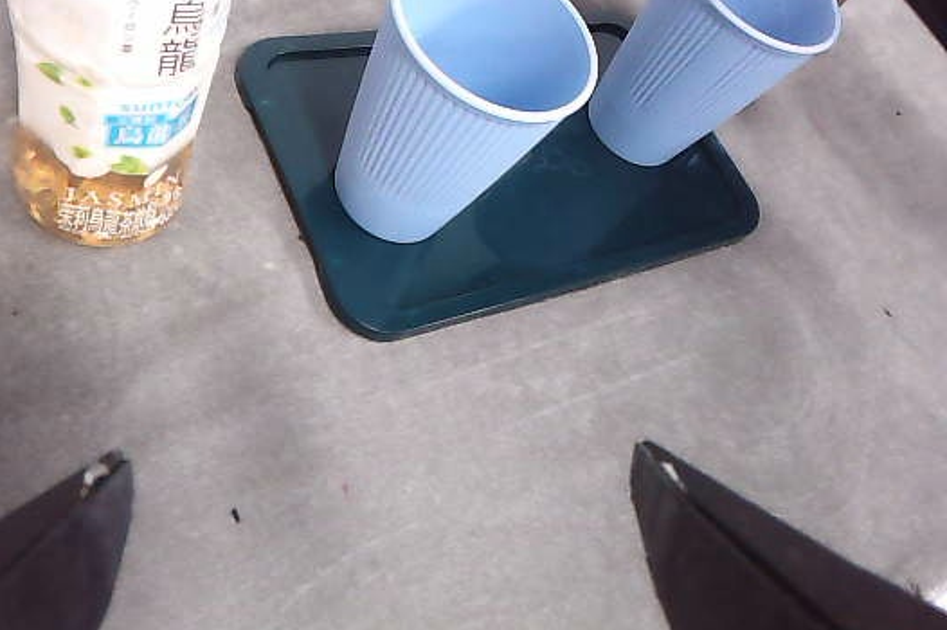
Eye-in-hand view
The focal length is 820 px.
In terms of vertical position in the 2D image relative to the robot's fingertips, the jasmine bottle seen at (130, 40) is further up.
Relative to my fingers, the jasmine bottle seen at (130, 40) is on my left.
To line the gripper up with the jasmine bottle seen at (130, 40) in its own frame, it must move 2 inches up.
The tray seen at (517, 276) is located 11 inches from the end effector's fingertips.
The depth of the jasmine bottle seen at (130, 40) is 9 inches.
